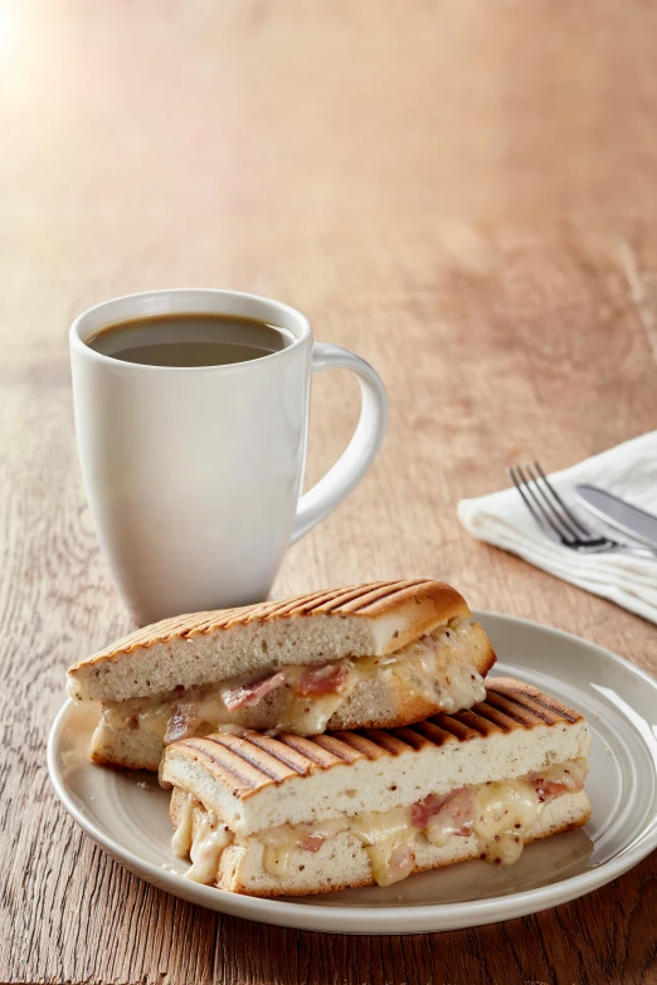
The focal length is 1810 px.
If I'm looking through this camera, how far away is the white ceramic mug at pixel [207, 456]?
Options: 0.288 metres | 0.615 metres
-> 0.615 metres
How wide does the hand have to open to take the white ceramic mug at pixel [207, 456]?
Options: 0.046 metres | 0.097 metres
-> 0.097 metres
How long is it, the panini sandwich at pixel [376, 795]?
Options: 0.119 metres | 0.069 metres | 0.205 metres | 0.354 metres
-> 0.119 metres
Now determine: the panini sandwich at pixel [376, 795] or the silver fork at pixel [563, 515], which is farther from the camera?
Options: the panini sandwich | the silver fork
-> the silver fork
